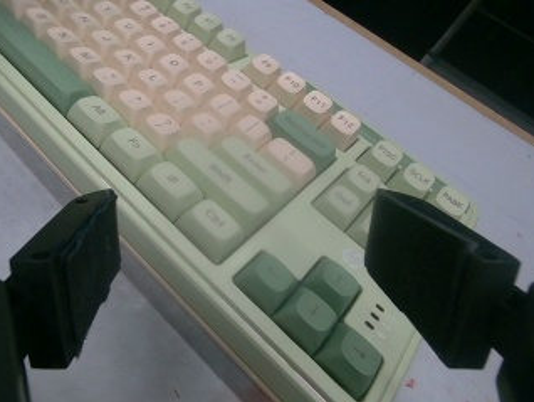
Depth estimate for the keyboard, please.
0.173 metres

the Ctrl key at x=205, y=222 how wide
0.022 metres

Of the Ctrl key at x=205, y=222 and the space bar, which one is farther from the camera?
The space bar

